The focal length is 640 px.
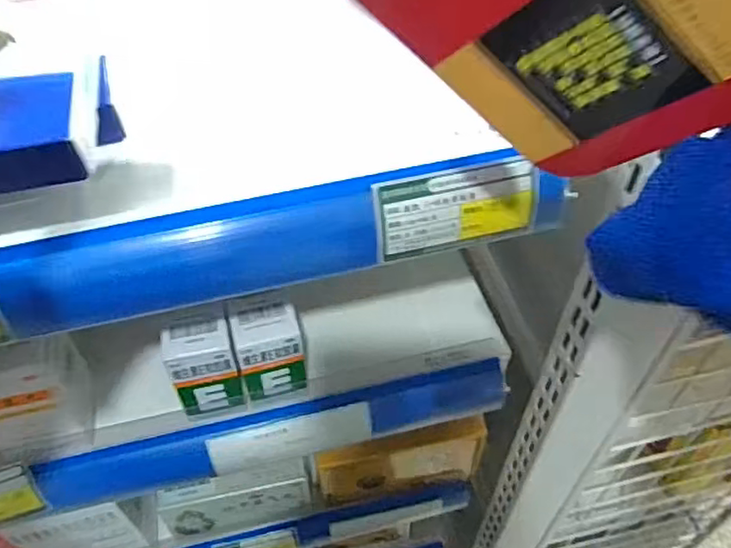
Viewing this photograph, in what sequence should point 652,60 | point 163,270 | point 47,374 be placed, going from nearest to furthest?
1. point 652,60
2. point 163,270
3. point 47,374

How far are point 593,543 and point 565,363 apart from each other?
49.0 centimetres

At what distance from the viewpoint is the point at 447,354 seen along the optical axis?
0.412 metres

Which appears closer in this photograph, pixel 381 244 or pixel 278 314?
pixel 381 244

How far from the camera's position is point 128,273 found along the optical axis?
10.45 inches

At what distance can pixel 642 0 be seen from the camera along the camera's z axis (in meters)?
0.160

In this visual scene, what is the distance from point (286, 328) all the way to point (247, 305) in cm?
2.7

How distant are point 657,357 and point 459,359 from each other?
0.374 feet

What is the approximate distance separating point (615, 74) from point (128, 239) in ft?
0.621

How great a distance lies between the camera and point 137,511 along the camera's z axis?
536mm

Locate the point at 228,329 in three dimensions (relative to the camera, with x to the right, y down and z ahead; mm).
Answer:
(-78, 31, 353)

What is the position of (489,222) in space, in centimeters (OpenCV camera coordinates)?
(5.4, -2.3, 28.6)

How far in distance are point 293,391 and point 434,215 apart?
0.176 m

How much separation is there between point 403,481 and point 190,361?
0.277 m

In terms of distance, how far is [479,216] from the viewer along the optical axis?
282mm

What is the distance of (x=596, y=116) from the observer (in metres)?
0.196

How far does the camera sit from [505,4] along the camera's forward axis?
0.172 meters

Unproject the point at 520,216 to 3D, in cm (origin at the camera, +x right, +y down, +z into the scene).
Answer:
(6.8, -2.5, 28.7)

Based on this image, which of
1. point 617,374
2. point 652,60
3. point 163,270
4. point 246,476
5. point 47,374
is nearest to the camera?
point 652,60

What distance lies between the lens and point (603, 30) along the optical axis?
17.1 centimetres

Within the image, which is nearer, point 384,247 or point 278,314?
point 384,247

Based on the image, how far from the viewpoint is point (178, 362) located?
34.6 centimetres

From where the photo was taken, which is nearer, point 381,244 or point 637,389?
point 381,244
